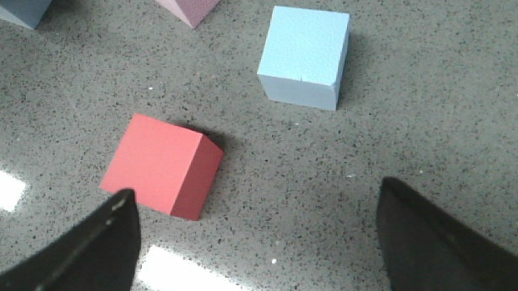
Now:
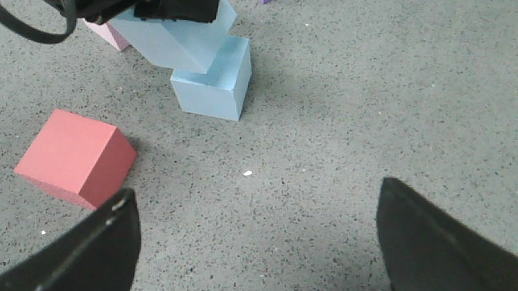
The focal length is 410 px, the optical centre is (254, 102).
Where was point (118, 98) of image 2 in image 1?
[196, 86]
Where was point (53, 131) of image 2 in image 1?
[135, 140]
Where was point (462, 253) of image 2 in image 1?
on the gripper
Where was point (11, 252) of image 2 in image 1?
hidden
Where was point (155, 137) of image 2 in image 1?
[241, 131]
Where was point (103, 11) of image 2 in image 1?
moved
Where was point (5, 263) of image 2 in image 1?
hidden
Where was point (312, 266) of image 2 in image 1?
hidden
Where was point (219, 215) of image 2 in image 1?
[322, 225]
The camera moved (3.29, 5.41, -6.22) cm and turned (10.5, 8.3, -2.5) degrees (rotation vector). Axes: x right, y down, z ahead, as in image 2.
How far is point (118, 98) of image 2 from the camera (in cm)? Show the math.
Match in image 1: (196, 86)
Lens distortion: small
With the camera's turn undone = (196, 86) rotated by (-10.5, -8.3, 2.5) degrees = (132, 158)
Disparity in y = 158 - 98 = 60 px
Pixels from centre = 158 - 102 = 56 px
Depth = (focal length * move down - pixels from centre * move ahead) / disparity = (410 * 5.41 - 56 * (-6.22)) / 60 = (2218.1 - (-348.32)) / 60 = 2566.42 / 60 = 42.8 cm
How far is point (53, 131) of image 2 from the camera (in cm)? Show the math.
Match in image 1: (135, 140)
Lens distortion: small
With the camera's turn undone = (135, 140) rotated by (-10.5, -8.3, 2.5) degrees = (58, 215)
Disparity in y = 215 - 131 = 84 px
Pixels from centre = 215 - 102 = 113 px
Depth = (focal length * move down - pixels from centre * move ahead) / disparity = (410 * 5.41 - 113 * (-6.22)) / 84 = (2218.1 - (-702.86)) / 84 = 2920.96 / 84 = 34.8 cm
